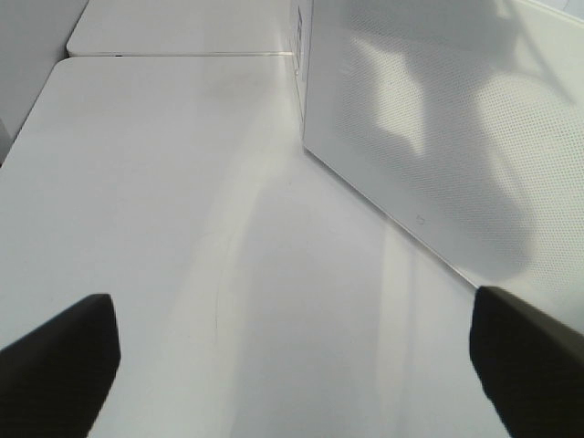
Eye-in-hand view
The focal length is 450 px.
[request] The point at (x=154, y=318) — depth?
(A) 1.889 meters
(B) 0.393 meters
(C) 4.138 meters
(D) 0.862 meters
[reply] B
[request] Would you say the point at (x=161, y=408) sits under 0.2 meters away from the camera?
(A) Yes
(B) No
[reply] B
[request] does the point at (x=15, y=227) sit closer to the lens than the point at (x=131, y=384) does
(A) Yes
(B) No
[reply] B
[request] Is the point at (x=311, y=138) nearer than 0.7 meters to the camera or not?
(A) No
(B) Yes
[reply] B
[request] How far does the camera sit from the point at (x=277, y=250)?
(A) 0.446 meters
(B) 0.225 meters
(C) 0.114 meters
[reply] A
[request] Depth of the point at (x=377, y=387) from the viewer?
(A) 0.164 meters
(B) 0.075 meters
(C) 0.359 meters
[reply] C
